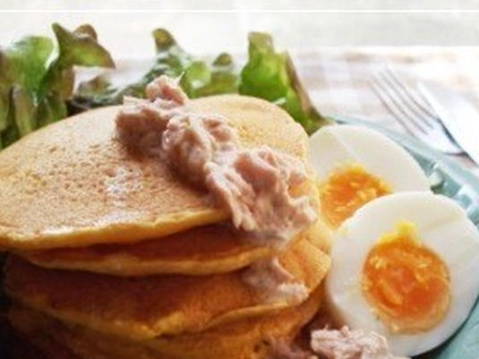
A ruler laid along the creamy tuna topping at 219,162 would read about fifty-seven millimetres.
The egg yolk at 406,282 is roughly twenty-five millimetres across.
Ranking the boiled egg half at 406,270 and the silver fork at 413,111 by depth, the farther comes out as the silver fork.
